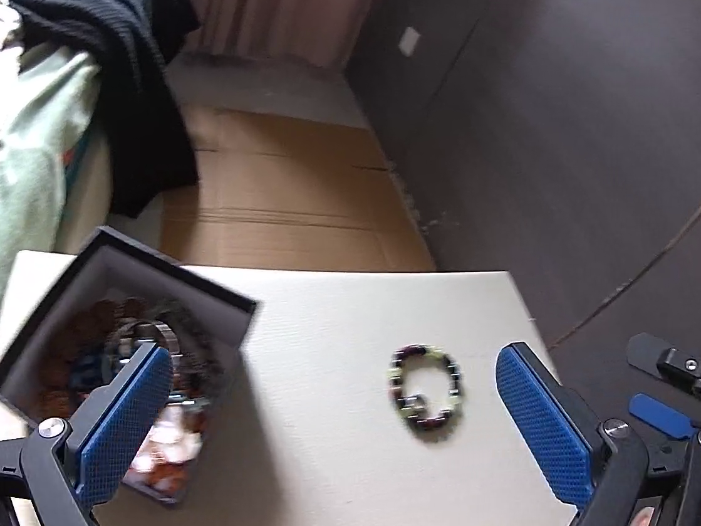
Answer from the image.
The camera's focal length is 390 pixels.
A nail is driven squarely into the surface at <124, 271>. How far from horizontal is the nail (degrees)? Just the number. 15
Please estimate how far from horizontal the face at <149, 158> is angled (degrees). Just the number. 84
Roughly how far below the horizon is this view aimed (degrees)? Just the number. 47
